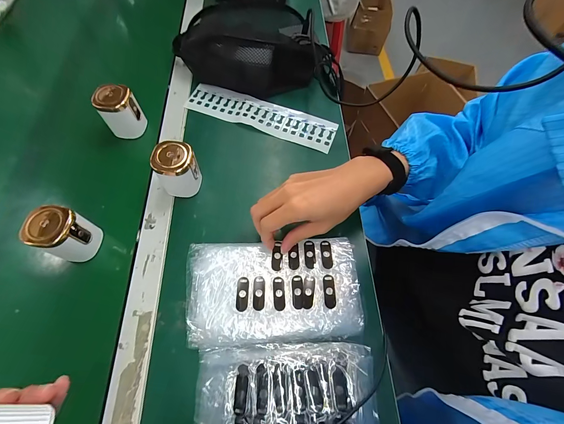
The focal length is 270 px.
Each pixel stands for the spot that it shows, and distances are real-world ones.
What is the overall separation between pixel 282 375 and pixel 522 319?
246mm

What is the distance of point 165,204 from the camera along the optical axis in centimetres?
41.9

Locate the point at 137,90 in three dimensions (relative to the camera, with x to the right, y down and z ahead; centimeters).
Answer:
(-60.8, -51.0, 112.1)

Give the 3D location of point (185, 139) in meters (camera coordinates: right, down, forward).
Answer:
(-0.174, -0.132, 0.485)

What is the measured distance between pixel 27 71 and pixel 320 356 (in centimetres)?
108.8

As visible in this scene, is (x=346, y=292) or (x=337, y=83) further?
(x=337, y=83)

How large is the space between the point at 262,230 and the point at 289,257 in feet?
0.18

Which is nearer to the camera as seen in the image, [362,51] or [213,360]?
[213,360]

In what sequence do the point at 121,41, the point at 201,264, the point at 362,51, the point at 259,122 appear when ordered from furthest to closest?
the point at 362,51 > the point at 121,41 > the point at 259,122 > the point at 201,264

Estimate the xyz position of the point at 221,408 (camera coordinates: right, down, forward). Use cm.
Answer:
(-6.8, 22.0, 29.9)

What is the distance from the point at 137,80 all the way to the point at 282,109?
35.21 inches

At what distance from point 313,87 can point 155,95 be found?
880 millimetres

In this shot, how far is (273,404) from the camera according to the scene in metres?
0.30

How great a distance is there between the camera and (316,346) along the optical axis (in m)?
0.33

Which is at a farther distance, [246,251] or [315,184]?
[246,251]

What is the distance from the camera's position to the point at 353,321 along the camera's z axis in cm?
33.3

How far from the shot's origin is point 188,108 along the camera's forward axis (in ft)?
1.69

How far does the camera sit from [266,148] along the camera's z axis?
480mm

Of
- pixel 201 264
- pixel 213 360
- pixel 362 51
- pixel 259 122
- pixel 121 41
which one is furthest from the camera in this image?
pixel 362 51

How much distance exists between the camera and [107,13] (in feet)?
2.94

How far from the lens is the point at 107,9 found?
88.6 centimetres

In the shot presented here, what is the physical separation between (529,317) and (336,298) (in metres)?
0.18

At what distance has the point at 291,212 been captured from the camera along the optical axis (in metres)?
0.30
